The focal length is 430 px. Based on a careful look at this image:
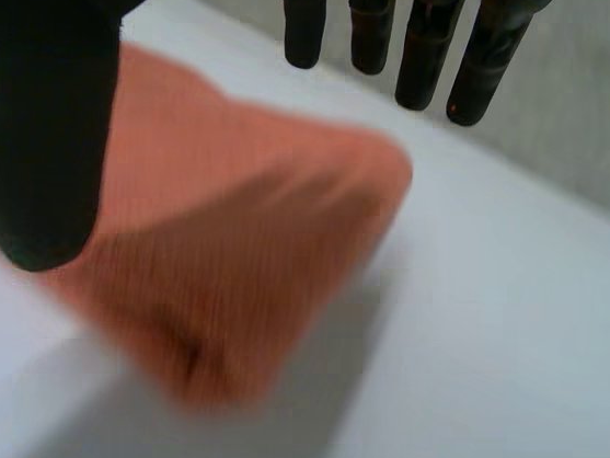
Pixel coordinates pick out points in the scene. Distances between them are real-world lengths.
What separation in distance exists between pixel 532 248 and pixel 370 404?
0.234 meters

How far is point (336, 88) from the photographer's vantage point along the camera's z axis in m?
0.580

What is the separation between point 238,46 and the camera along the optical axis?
561mm

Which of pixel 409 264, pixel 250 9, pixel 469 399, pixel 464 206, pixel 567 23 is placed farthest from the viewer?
pixel 250 9

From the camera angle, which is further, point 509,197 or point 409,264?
point 509,197

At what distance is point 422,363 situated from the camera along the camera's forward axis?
0.782 ft

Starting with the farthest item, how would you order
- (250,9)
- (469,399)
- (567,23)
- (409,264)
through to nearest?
1. (250,9)
2. (567,23)
3. (409,264)
4. (469,399)

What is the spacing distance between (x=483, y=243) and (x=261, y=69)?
0.333 metres

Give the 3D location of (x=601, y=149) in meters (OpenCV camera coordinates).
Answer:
(0.373, -0.100, 0.549)

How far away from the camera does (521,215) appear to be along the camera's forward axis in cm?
43.5

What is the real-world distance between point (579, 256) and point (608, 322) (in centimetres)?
8.5

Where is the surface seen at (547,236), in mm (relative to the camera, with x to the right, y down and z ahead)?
(223, 6, 405)

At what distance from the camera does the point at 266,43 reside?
62.7 centimetres

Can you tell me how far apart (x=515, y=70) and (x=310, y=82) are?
26.3 centimetres

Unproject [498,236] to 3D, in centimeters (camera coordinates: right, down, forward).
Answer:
(16.2, 0.6, 36.7)

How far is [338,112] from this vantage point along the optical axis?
512mm

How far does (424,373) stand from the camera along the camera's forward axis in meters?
0.234

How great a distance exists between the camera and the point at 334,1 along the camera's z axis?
61.2 cm

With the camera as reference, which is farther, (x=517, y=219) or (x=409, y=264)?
(x=517, y=219)

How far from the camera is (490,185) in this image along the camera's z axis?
1.605ft

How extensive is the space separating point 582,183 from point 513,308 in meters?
0.372

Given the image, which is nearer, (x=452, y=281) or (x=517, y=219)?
(x=452, y=281)

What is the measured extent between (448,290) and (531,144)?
1.280 ft
